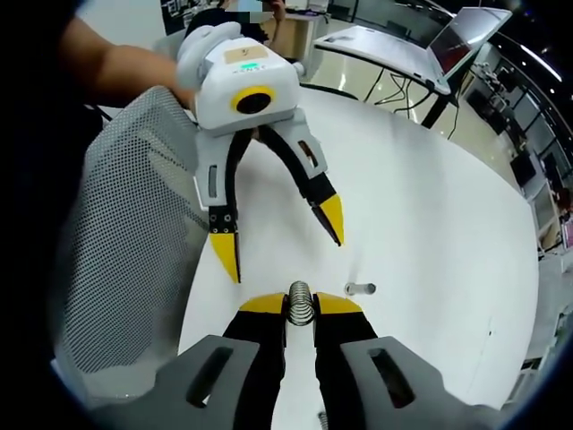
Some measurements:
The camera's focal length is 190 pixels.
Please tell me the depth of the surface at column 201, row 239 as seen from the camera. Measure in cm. 27.2 centimeters
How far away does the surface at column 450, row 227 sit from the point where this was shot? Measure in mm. 263 millimeters
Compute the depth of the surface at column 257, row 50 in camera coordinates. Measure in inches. 3.4 inches
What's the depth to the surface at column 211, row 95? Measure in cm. 8.5 centimeters
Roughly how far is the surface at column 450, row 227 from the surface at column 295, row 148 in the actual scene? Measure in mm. 320 millimeters
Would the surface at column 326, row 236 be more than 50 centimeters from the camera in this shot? No
